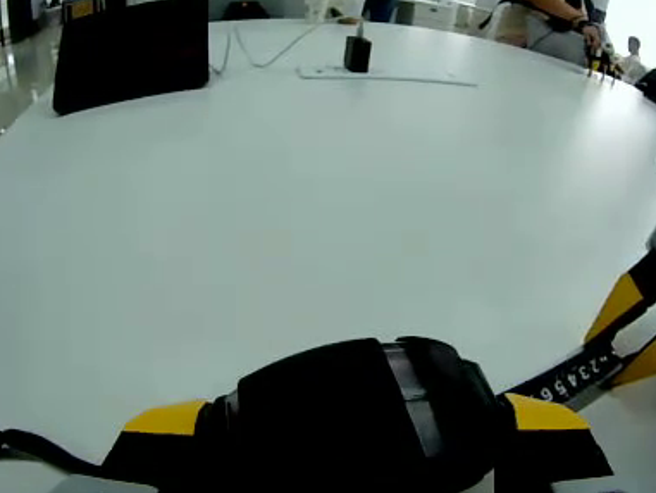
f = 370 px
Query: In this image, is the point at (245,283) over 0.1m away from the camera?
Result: yes
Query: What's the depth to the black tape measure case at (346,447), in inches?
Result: The black tape measure case at (346,447) sits about 2.6in away.
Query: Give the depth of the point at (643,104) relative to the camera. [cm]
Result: Depth: 91.3cm.
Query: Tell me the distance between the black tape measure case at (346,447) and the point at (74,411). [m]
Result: I'd say 0.157m.
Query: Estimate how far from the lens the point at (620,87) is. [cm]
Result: Depth: 108.4cm.
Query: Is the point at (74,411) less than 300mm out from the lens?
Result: yes
